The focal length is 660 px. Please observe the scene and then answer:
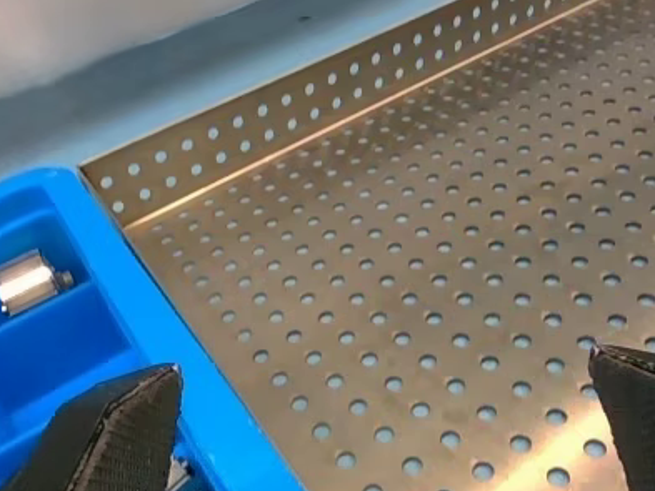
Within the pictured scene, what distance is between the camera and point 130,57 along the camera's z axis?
0.557 meters

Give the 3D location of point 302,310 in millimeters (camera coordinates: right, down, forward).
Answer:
(-11, 28, 278)

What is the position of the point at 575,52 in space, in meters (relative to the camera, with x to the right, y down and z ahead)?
(0.153, -0.119, 0.415)

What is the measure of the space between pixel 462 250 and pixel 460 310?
0.121 feet

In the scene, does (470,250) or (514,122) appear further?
(514,122)

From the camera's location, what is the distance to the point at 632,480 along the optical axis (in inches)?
3.66

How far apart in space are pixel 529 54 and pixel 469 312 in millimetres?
232

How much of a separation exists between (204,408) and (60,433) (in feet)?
0.300

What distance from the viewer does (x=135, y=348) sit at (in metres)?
0.198

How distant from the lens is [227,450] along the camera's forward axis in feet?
0.498

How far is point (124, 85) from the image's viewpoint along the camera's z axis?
513 mm

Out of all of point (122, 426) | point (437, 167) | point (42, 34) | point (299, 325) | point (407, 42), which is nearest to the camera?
point (122, 426)

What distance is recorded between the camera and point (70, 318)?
25.2cm

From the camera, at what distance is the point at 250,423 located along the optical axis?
15.7cm

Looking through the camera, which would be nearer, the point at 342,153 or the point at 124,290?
the point at 124,290

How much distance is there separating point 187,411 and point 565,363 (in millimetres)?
136

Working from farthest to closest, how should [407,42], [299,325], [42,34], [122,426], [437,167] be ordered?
[42,34], [407,42], [437,167], [299,325], [122,426]

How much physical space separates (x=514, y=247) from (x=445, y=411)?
0.090 m

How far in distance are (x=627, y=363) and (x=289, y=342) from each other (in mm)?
180

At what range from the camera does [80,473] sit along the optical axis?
68 mm

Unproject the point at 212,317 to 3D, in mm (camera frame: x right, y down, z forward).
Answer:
(-50, 31, 284)

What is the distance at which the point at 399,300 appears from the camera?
0.888 ft

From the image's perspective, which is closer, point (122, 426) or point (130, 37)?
point (122, 426)
